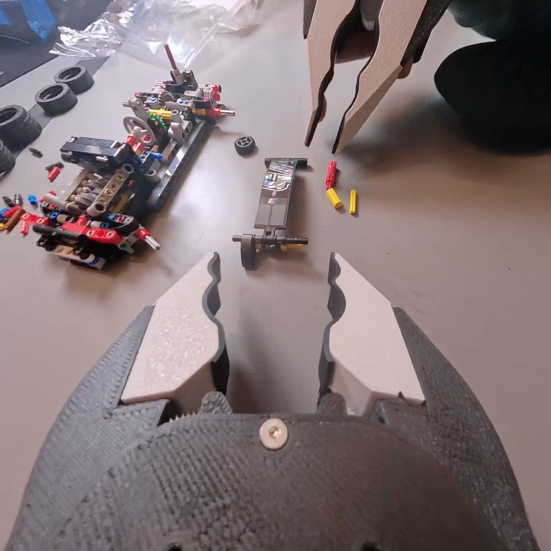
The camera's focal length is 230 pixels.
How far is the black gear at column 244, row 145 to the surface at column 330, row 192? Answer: approximately 10.3cm
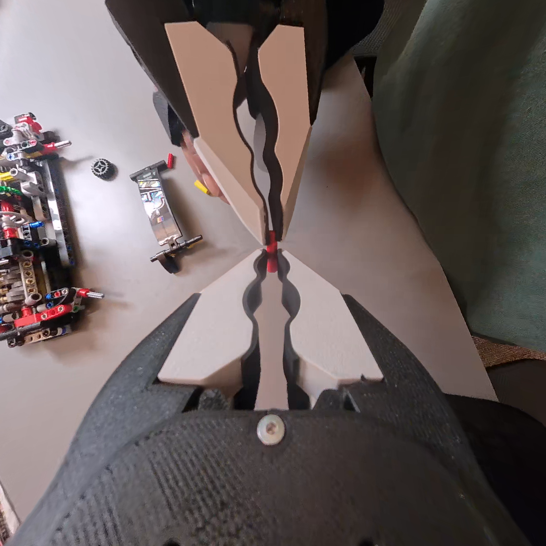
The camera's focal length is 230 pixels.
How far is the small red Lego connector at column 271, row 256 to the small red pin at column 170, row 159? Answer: approximately 18.8cm
